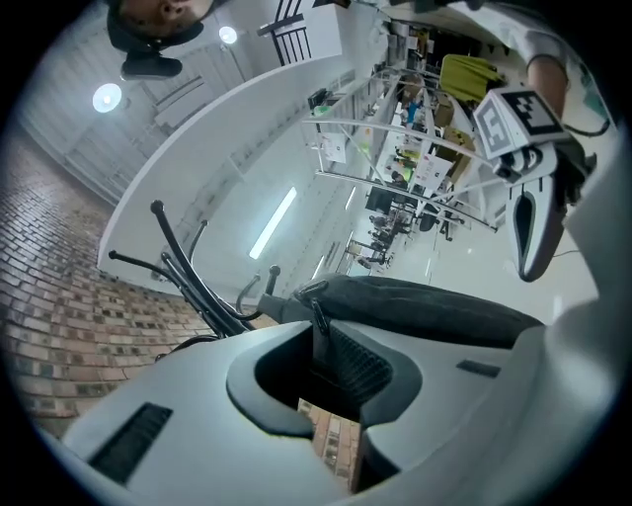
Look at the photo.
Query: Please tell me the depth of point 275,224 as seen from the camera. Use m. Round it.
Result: It's roughly 1.9 meters from the lens.
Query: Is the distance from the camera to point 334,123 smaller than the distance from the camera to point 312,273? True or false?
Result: true
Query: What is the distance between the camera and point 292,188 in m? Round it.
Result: I'd estimate 2.0 meters.
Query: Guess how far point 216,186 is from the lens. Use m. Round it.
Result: Around 1.4 meters.
